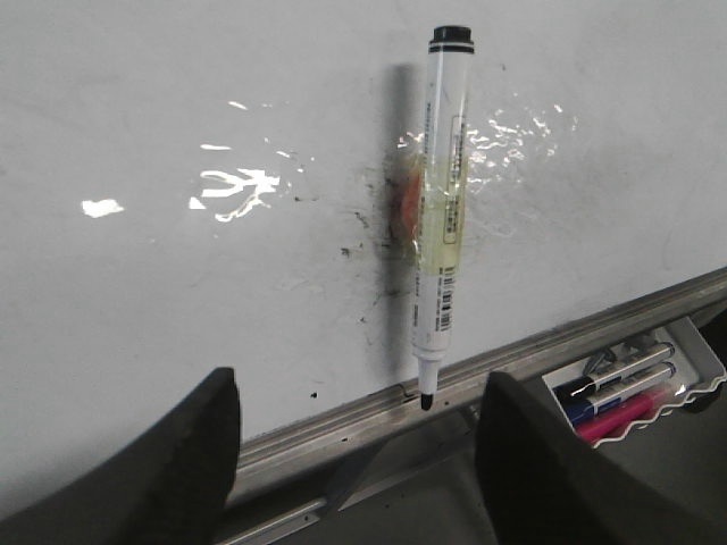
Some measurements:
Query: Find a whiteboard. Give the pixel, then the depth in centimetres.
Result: x=170, y=284, 18 cm
